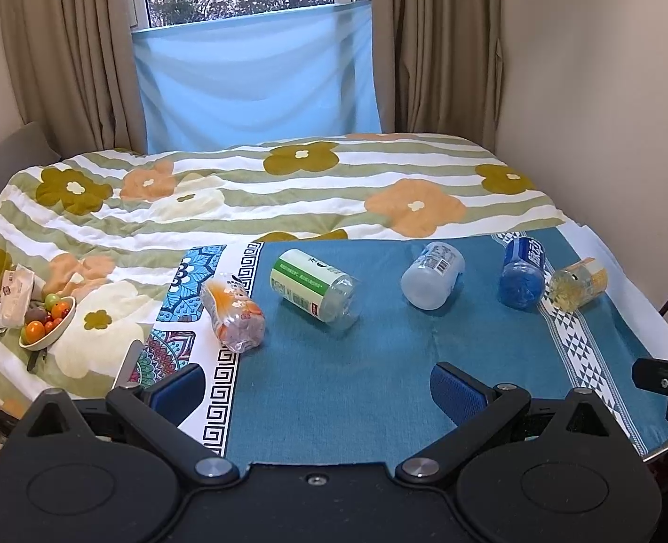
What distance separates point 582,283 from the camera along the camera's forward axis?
380 mm

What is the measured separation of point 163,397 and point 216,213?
95.2 cm

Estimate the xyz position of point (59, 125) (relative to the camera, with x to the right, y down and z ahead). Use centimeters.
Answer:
(-128.9, -71.8, 117.7)

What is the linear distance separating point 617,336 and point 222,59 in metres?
1.679

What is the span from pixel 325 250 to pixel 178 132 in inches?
54.58

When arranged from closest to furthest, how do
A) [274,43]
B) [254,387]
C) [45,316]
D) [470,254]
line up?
[254,387], [470,254], [45,316], [274,43]

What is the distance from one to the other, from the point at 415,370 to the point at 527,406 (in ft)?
0.965

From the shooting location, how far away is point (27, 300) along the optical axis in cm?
63.1

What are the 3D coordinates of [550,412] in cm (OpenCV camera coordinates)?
(6.3, 3.9, 8.1)

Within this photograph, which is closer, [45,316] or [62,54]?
[45,316]

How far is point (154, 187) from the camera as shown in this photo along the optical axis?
113.1 centimetres

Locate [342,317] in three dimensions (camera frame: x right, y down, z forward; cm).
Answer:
(1.1, 5.6, 42.5)

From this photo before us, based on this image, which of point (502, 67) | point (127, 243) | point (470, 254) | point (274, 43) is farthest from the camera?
point (274, 43)

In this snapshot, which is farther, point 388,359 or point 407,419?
point 388,359

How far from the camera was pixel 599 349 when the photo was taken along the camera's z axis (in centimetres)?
36.1

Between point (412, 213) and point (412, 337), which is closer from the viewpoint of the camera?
point (412, 337)

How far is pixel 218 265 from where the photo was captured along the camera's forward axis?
1.696 ft

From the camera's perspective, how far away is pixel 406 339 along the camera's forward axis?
0.401 m

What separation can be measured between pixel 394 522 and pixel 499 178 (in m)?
1.214

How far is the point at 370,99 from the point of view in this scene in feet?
4.969

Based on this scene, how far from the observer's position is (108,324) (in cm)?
66.0

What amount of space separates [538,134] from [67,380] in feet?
5.456

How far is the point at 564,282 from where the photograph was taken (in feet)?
1.325
